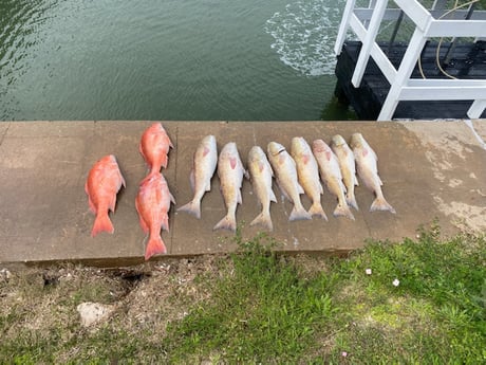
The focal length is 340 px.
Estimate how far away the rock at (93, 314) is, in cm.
306.1
